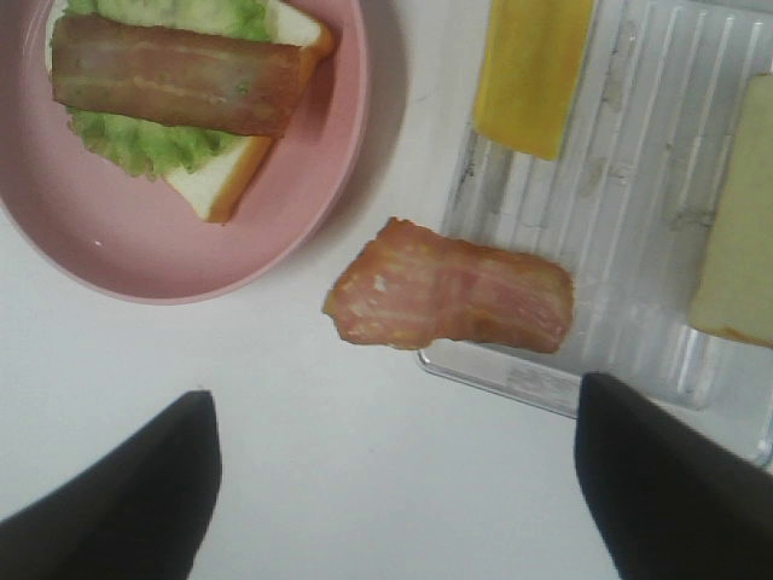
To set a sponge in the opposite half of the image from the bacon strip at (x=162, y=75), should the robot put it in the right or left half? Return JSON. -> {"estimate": "right"}
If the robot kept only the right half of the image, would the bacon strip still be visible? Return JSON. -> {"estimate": "no"}
